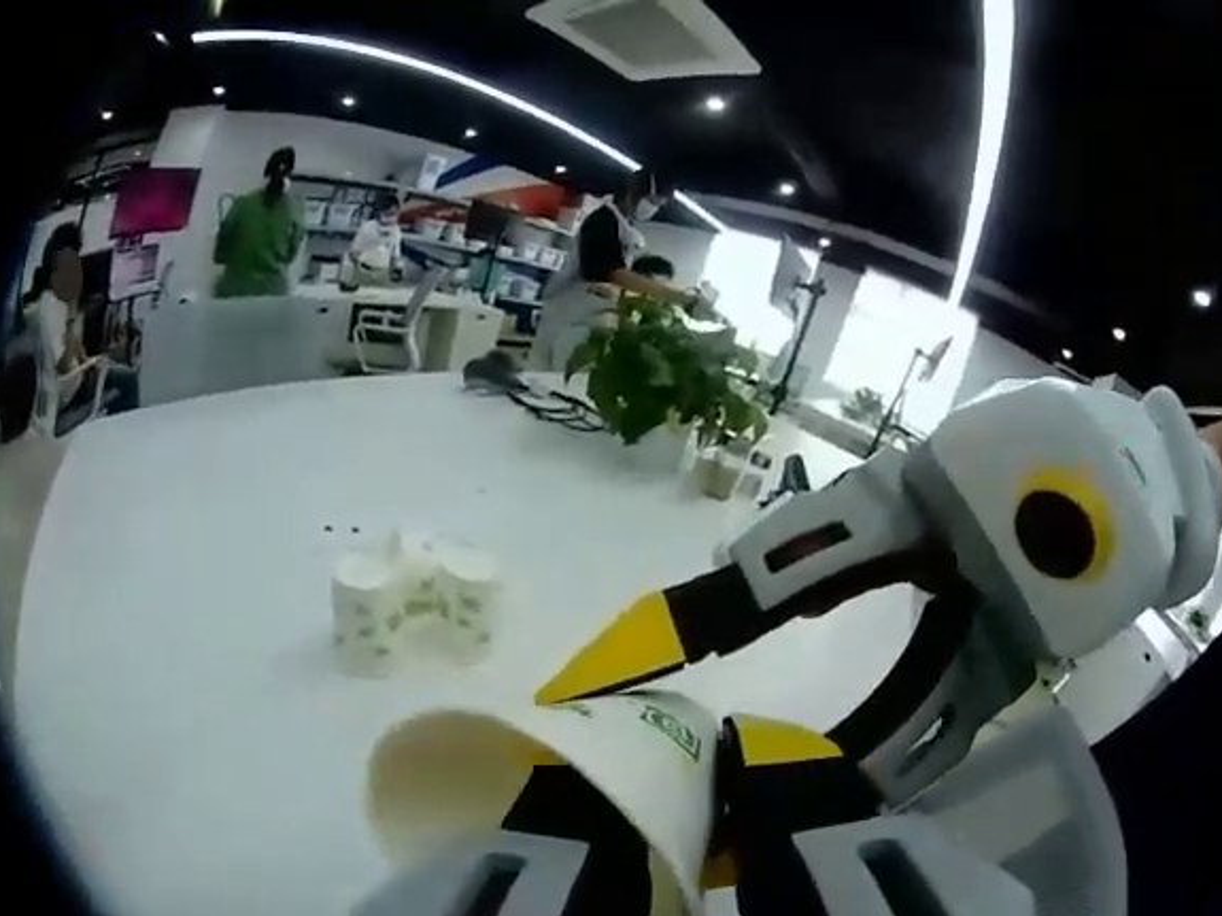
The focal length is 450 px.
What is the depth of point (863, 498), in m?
0.13
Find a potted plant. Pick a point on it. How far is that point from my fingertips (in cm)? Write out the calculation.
Where the fingertips would meet: at (672, 686), depth ≈ 12.4 cm
Potted plant: at (662, 377), depth ≈ 71.3 cm
Ahead = object depth − fingertip depth = 71.3 − 12.4 = 58.9 cm
Right of the fingertips ≈ -2.8 cm
Down from the fingertips ≈ -27.0 cm
Total distance = √(ahead² + right² + down²) = √(58.9² + (-2.8)² + (-27.0)²) = 64.9 cm
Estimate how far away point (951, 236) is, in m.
3.42
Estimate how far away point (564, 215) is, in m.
4.91
